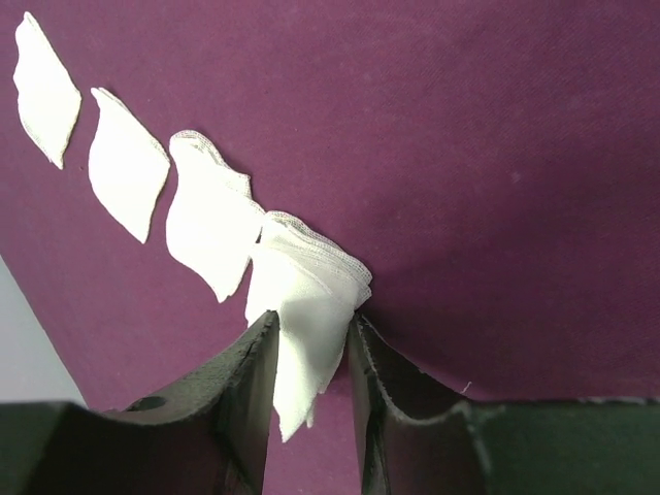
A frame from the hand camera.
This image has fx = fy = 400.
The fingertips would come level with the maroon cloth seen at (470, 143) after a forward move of 0.6 cm.
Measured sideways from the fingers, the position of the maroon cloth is 4.2 cm right.
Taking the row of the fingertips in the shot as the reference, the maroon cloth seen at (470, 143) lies above it.
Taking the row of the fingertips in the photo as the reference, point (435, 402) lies below it.
